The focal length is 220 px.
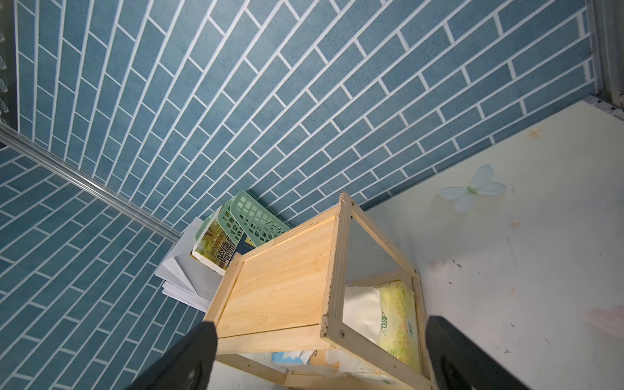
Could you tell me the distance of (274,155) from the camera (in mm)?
593

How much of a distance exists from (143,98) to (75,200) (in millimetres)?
475

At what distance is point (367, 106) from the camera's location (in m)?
0.477

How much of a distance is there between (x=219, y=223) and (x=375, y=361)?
1.818 ft

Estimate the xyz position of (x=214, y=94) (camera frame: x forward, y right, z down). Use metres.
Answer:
(0.507, -0.234, -0.231)

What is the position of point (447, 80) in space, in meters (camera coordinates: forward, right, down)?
(0.426, 0.256, -0.221)

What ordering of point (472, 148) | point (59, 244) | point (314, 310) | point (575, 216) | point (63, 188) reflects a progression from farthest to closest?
point (63, 188), point (59, 244), point (472, 148), point (575, 216), point (314, 310)

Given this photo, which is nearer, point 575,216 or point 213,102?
point 575,216

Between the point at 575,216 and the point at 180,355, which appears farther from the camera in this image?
the point at 575,216

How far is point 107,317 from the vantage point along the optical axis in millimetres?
668

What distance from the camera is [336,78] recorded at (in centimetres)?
45.0

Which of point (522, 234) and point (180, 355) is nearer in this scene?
point (180, 355)

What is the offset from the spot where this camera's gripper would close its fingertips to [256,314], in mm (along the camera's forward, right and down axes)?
(220, -85, 100)

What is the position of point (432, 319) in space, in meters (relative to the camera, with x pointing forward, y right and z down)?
(0.091, 0.049, 0.046)

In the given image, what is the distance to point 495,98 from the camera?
436mm

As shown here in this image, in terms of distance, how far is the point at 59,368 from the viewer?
1.859 ft

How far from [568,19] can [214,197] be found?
0.880m

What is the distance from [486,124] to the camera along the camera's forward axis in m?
0.470

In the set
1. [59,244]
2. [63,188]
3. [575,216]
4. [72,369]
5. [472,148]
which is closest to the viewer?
[575,216]

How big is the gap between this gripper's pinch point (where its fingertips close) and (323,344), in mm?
133

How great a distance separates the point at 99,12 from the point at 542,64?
840mm

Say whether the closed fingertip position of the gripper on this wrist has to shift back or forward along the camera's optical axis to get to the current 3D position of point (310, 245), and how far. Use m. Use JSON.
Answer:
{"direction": "forward", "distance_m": 0.231}

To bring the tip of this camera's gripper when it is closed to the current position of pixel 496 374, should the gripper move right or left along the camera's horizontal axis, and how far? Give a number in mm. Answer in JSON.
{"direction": "right", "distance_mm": 52}

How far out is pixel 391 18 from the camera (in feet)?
1.243

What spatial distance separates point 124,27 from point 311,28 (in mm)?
380

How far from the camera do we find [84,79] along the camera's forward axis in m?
0.527

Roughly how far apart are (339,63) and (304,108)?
0.374ft
